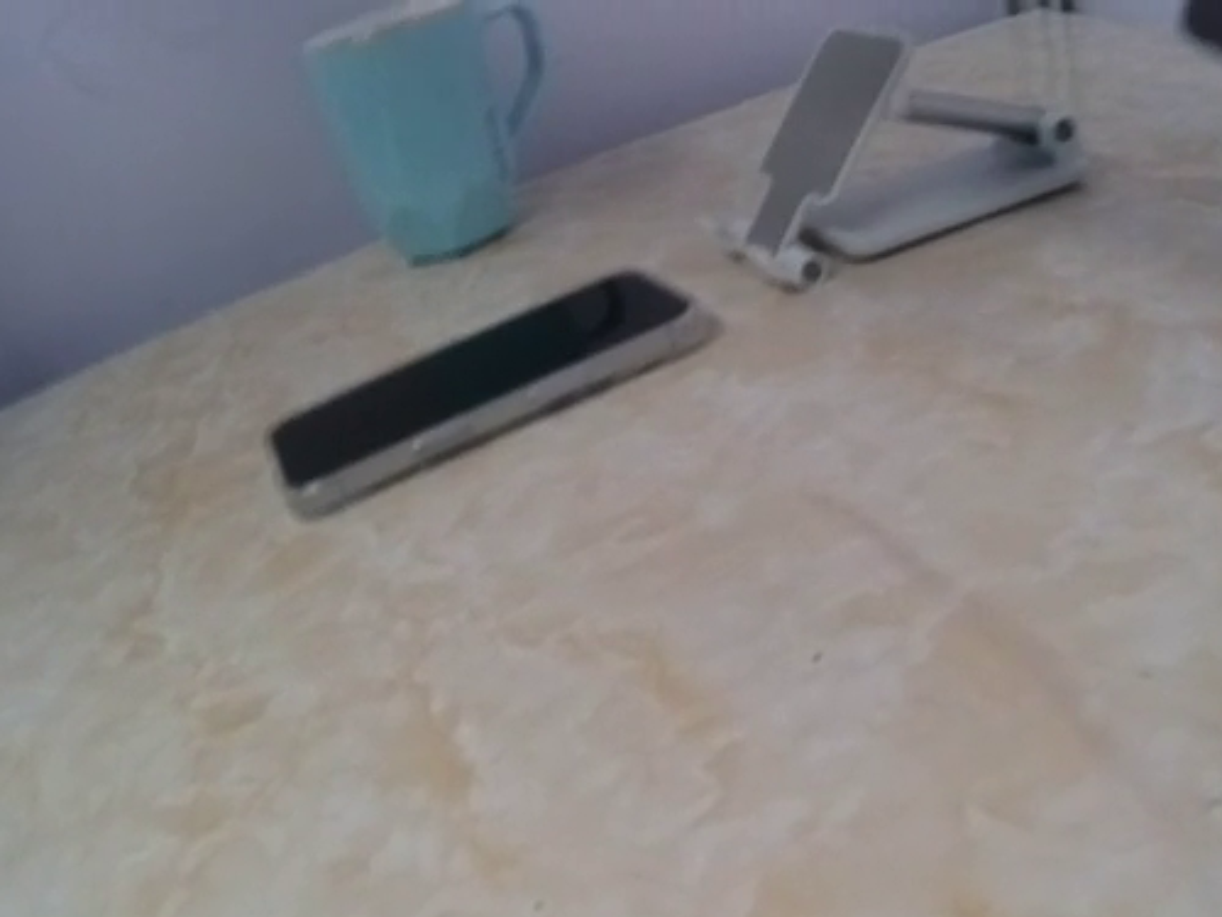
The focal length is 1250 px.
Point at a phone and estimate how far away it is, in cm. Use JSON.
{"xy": [563, 353], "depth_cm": 40.7}
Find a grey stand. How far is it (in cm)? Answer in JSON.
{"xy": [812, 221], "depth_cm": 46.8}
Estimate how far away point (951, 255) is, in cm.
43.5
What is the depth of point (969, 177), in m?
0.483
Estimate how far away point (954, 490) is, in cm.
30.8
